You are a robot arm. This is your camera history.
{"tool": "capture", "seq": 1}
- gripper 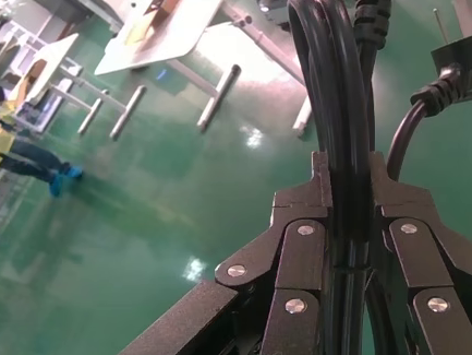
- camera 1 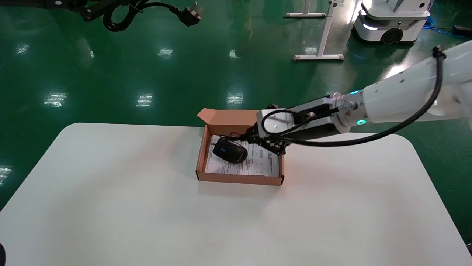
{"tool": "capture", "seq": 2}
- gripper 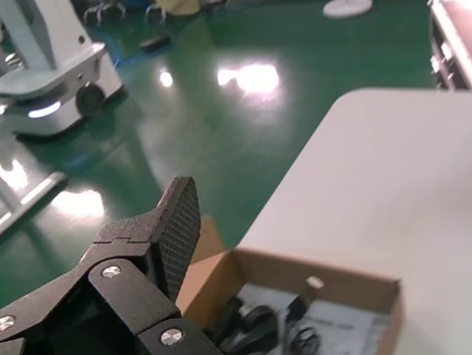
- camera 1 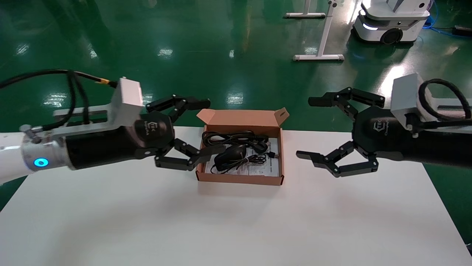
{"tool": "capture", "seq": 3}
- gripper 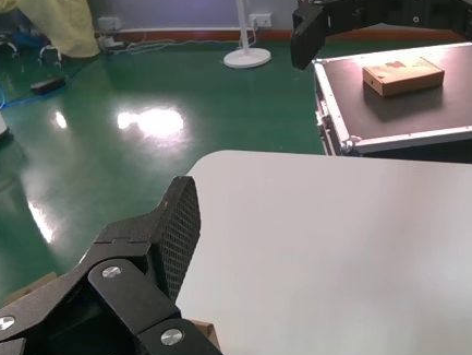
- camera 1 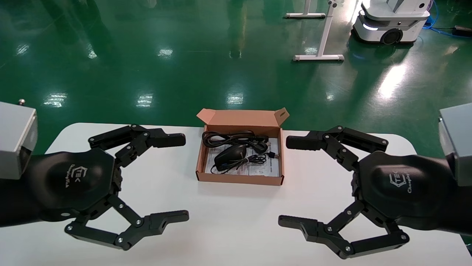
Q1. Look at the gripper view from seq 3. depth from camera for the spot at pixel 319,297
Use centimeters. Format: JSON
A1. {"result_cm": 58}

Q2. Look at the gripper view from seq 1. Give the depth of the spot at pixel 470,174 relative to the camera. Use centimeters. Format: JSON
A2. {"result_cm": 144}

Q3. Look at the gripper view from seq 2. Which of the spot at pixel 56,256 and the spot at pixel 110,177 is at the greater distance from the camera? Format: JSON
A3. {"result": "spot at pixel 110,177"}

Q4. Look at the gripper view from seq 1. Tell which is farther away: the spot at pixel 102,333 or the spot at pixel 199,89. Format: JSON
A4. {"result": "spot at pixel 199,89"}

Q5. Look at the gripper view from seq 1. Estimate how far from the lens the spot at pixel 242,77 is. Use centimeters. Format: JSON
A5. {"result_cm": 282}

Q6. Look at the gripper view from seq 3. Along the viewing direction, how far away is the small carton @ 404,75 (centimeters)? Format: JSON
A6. {"result_cm": 158}

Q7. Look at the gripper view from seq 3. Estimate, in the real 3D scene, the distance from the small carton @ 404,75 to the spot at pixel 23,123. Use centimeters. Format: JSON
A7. {"result_cm": 220}

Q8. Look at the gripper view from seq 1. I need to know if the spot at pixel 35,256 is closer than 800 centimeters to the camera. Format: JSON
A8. {"result": true}

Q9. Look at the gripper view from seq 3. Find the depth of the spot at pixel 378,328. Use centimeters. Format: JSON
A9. {"result_cm": 53}

